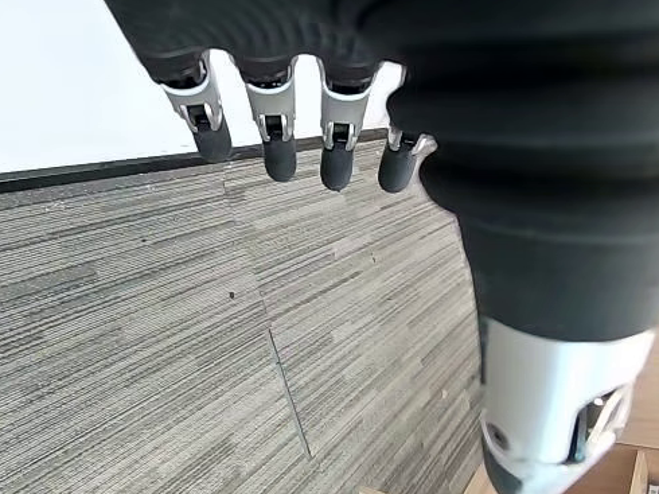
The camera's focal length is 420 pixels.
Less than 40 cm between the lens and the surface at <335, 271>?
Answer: nope
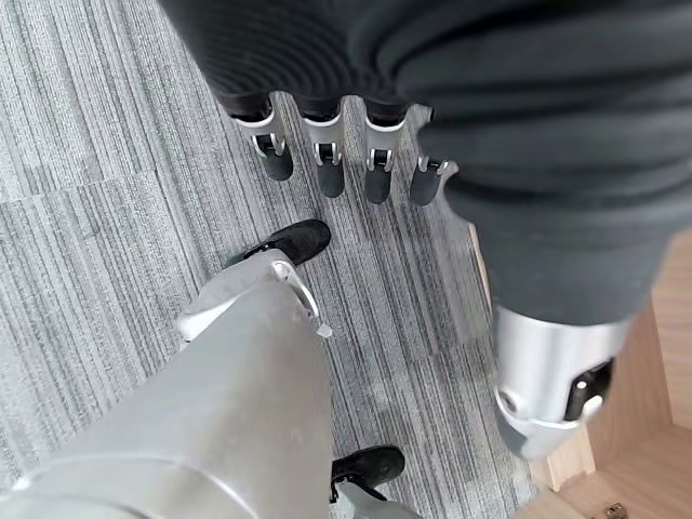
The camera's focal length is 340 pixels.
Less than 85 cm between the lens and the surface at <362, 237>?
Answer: yep
